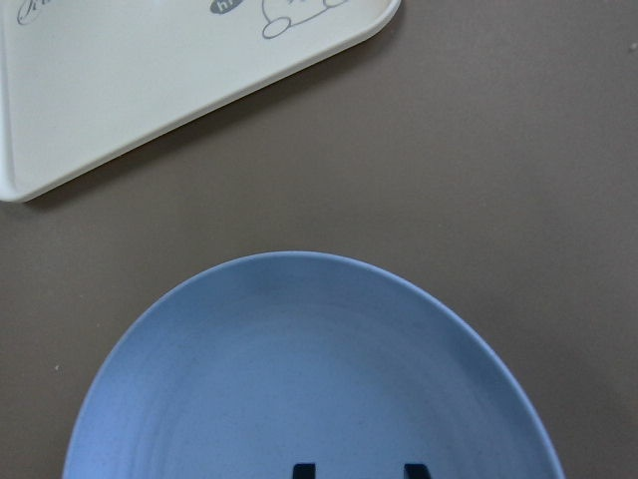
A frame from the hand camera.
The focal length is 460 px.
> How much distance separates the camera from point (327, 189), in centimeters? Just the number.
24.8
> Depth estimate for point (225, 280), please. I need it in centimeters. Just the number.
22.7
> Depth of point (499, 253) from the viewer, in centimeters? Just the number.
21.3
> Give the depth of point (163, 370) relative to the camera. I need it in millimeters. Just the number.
238
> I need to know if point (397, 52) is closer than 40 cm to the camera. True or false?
true
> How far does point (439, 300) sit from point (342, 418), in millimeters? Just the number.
71
